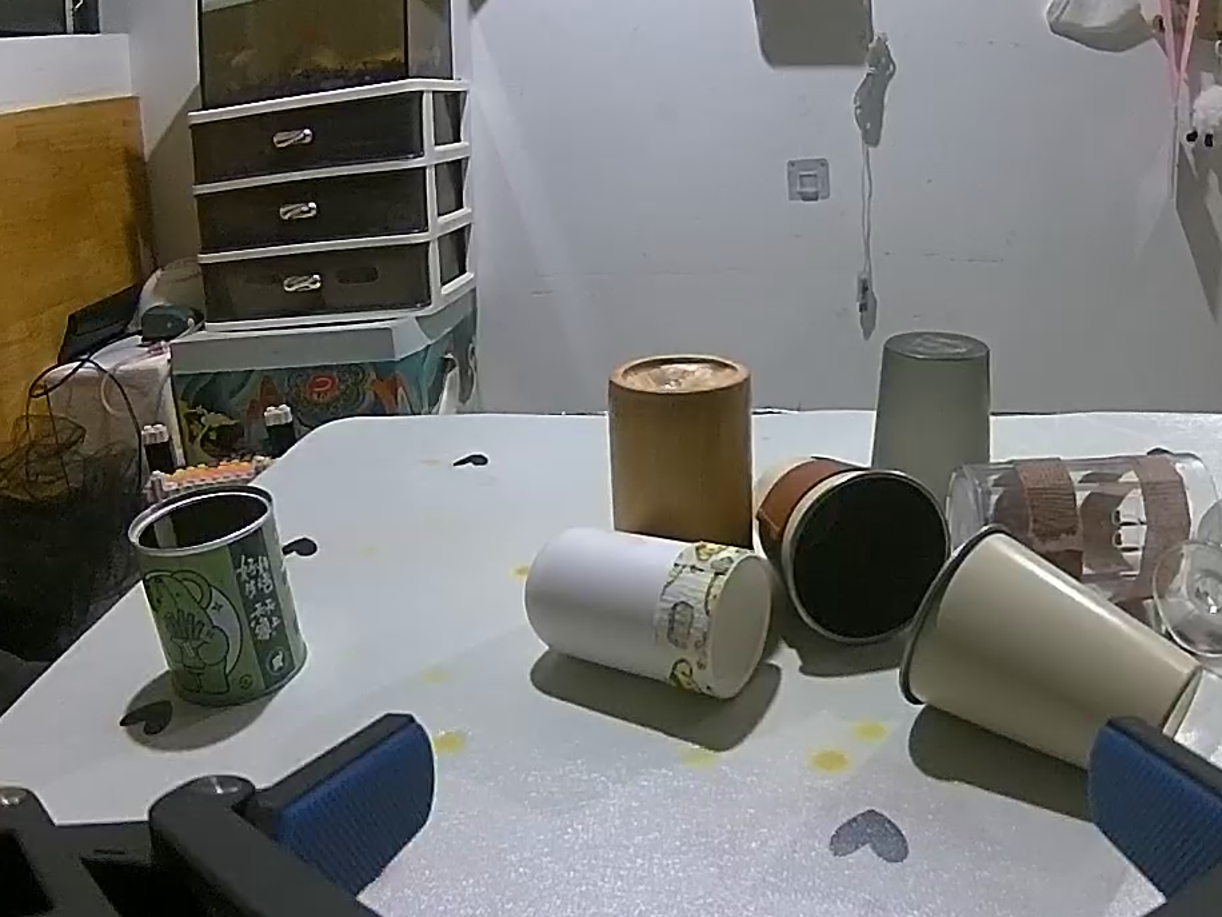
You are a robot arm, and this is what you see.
Edge to edge, the white cup at x=641, y=605 spans 0.057 m.
The estimated depth of the white cup at x=641, y=605 from the camera is 0.400 m.
The white cup at x=641, y=605 lies at a distance from the beige cup at x=1011, y=648 of about 0.148 m.
The camera is separated from the beige cup at x=1011, y=648 by 0.353 m.
The length of the white cup at x=641, y=605 is about 0.107 m.
